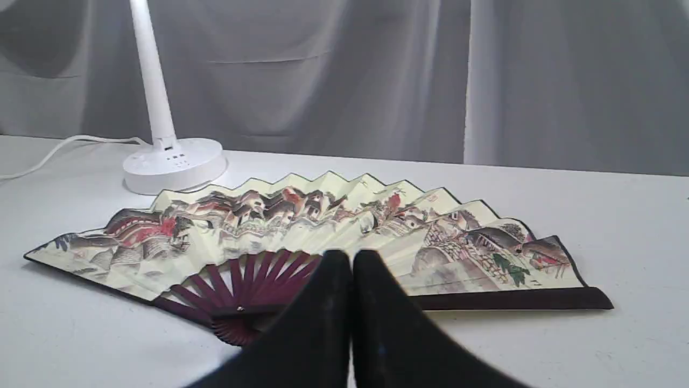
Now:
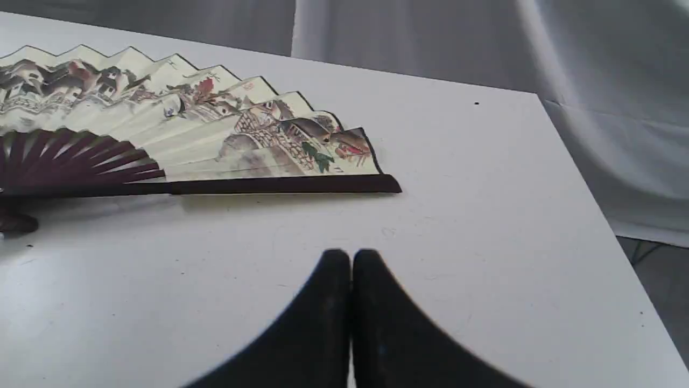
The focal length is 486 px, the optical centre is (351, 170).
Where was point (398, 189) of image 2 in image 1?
[609, 305]
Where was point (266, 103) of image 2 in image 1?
[451, 214]
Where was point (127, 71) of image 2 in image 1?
[328, 193]
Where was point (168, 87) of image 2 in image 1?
[362, 205]
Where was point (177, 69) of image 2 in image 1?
[368, 187]
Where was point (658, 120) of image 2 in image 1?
out of view
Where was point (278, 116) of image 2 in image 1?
[464, 227]
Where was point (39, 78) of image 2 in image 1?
[261, 205]
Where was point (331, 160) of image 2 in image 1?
[526, 273]
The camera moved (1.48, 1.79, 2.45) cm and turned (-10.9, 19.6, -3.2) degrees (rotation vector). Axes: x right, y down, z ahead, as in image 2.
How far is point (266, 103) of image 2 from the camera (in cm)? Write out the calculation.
In image 1: (451, 214)
Lens distortion: small
Without the rotation = (451, 214) rotated by (10.9, -19.6, 3.2) degrees = (283, 121)
Disparity in y = 121 - 103 = 18 px
Pixels from centre = 121 - 170 = -49 px
Depth = (focal length * move down - pixels from centre * move ahead) / disparity = (486 * 1.79 - (-49) * 2.45) / 18 = (869.94 - (-120.05)) / 18 = 989.99 / 18 = 55.0 cm
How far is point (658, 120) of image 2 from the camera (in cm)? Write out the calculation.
In image 1: out of view, so can't triangulate
Estimated depth: about 106.1 cm
